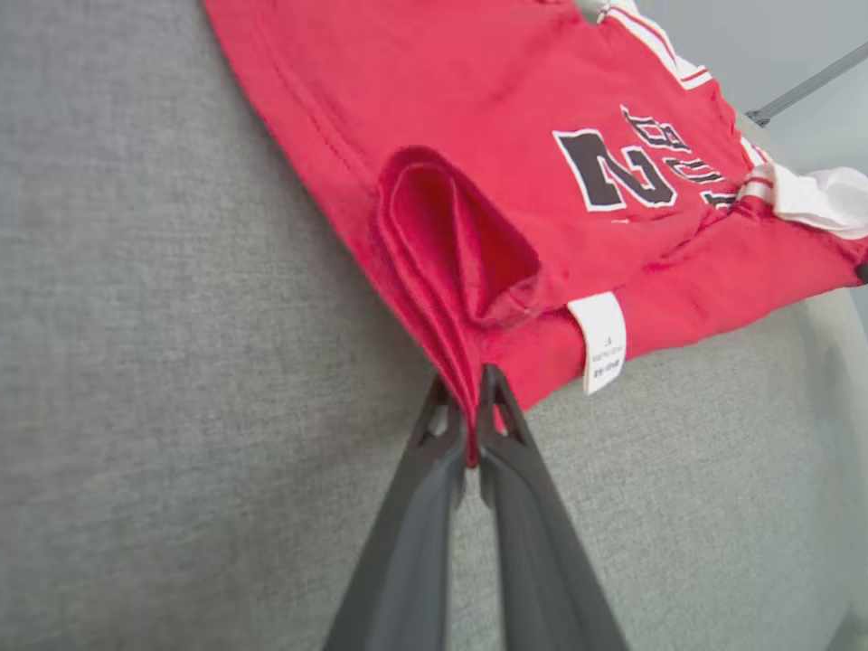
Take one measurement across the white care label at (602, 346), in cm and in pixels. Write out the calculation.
Actual size: about 3.0 cm
Edge pixels: (593, 295), (609, 382)
Size in pixels = sqrt((609 - 593)^2 + (382 - 295)^2) = 88 px
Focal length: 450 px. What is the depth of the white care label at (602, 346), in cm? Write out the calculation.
Depth = focal length * actual size / size in pixels = 450 * 3.0 / 88 = 15.3 cm
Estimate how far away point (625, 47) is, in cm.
30.3
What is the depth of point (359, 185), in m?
0.127
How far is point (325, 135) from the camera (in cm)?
13.0
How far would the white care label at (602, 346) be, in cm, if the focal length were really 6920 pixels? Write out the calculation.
Depth = focal length * actual size / size in pixels = 6920 * 3.0 / 88 = 235.9 cm
